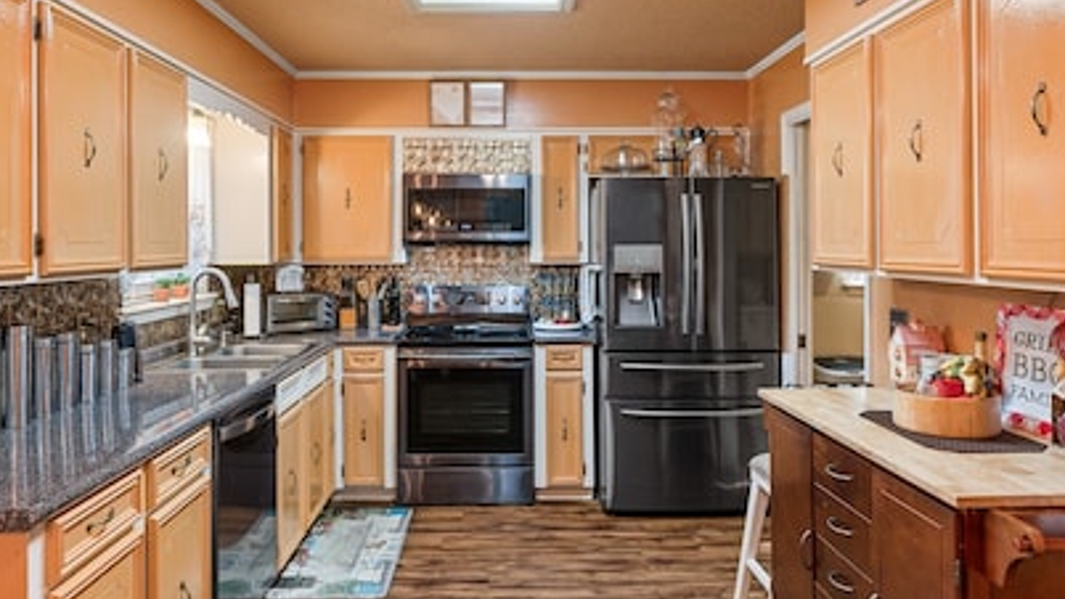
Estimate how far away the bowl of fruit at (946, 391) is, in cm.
202.1
